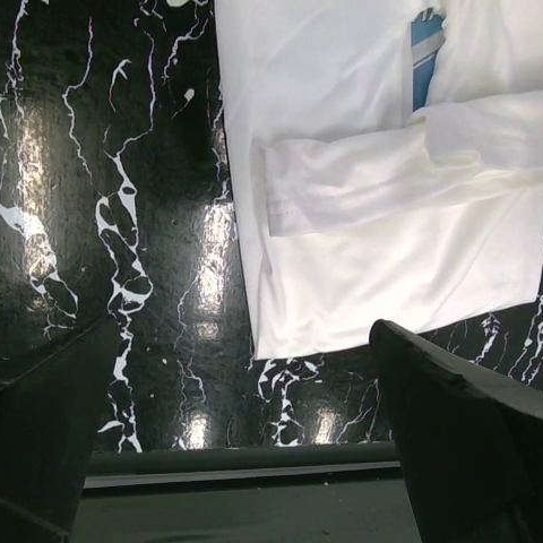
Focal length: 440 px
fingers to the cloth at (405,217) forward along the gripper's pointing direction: 0.136 m.
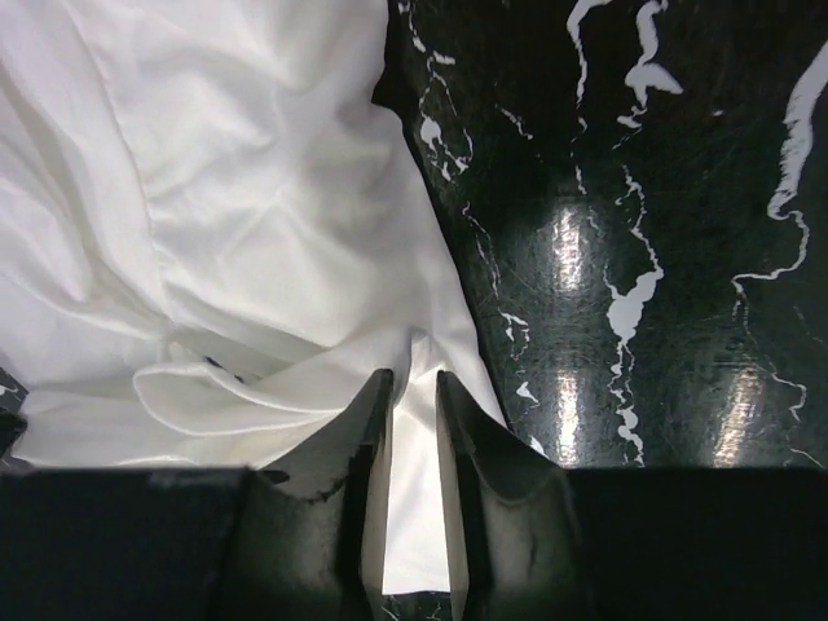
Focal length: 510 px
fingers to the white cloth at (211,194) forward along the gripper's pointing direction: 0.043 m.
